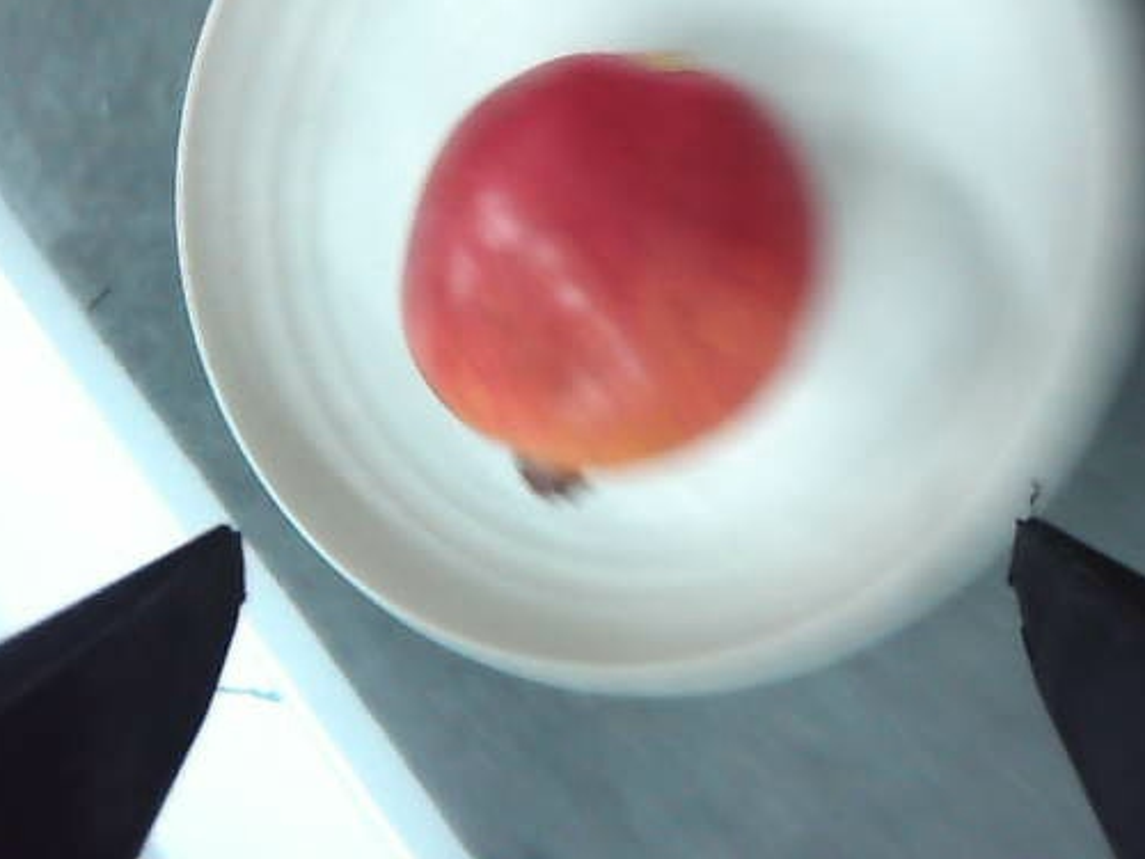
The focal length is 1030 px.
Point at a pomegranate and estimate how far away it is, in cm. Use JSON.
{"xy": [612, 255], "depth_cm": 15.3}
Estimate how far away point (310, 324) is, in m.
0.247
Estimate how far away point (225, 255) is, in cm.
24.3
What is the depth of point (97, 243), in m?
0.275
